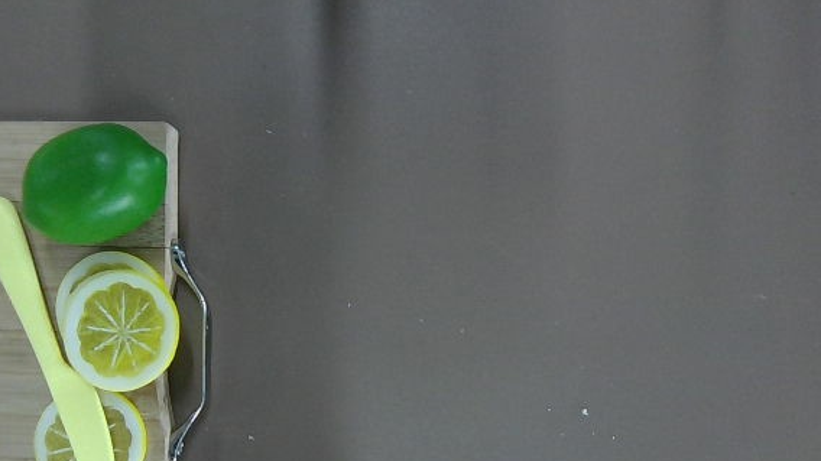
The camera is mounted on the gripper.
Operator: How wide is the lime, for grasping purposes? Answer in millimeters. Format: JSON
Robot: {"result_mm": 63}
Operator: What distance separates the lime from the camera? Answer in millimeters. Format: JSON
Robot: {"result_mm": 300}
